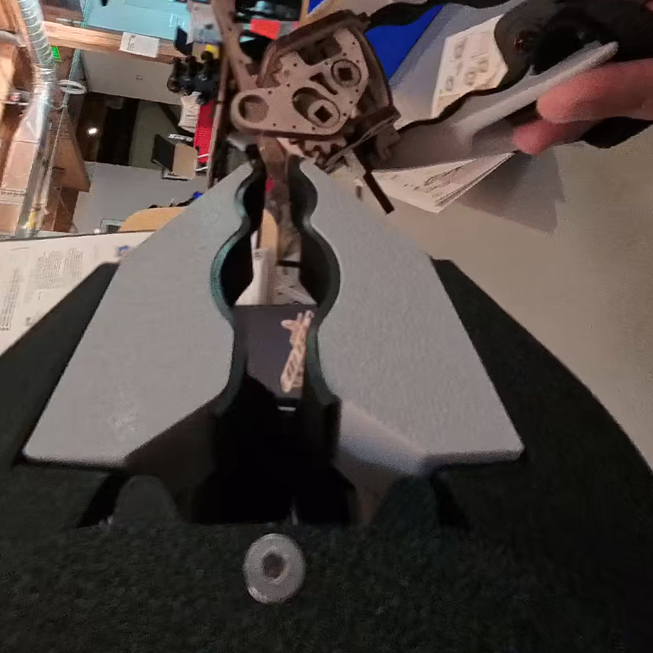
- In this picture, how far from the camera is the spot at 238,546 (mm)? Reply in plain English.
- Looking through the camera, the spot at 238,546 is about 57 millimeters away.
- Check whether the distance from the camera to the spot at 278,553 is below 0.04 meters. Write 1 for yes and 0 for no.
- 0
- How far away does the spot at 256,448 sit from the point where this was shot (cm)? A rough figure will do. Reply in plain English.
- From the lens, the spot at 256,448 is about 54 centimeters away.
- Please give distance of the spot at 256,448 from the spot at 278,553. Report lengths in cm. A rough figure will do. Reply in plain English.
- The direct distance between the spot at 256,448 and the spot at 278,553 works out to 49 centimeters.
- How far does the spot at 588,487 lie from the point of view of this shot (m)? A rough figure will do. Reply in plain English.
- The spot at 588,487 sits 0.07 meters from the camera.
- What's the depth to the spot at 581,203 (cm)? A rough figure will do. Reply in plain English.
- Looking through the camera, the spot at 581,203 is about 29 centimeters away.
